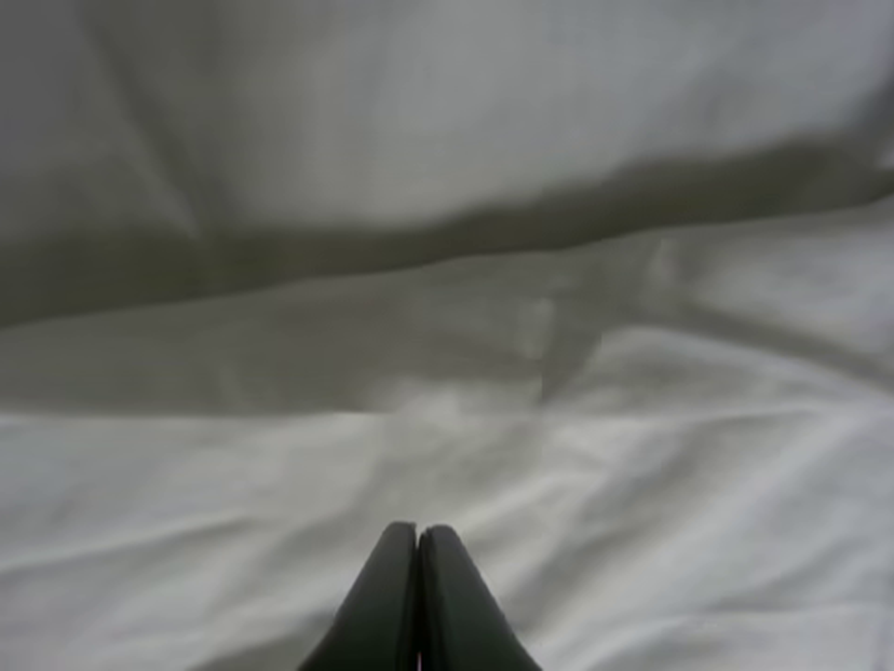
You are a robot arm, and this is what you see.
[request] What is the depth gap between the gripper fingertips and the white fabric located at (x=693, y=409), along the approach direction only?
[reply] about 3.7 centimeters
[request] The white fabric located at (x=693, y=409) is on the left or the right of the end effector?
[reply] right
